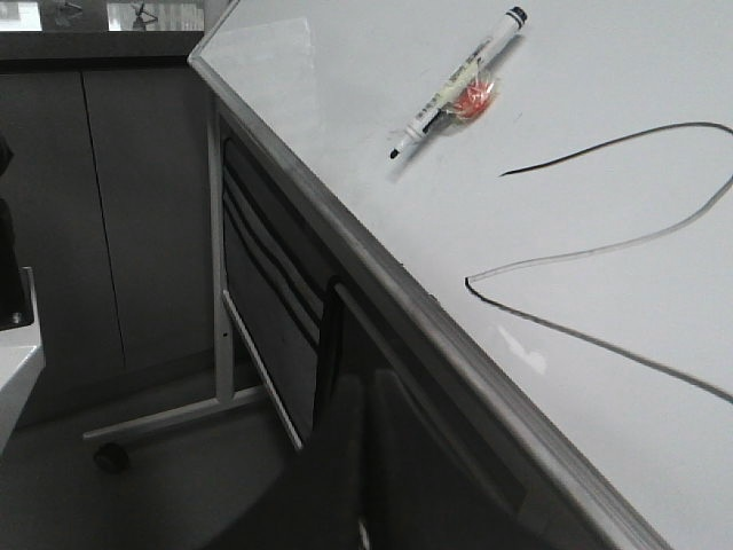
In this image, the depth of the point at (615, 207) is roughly 316 millimeters.
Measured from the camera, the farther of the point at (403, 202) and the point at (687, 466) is the point at (403, 202).
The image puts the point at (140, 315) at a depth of 1203 millimeters.
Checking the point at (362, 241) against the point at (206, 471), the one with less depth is the point at (362, 241).
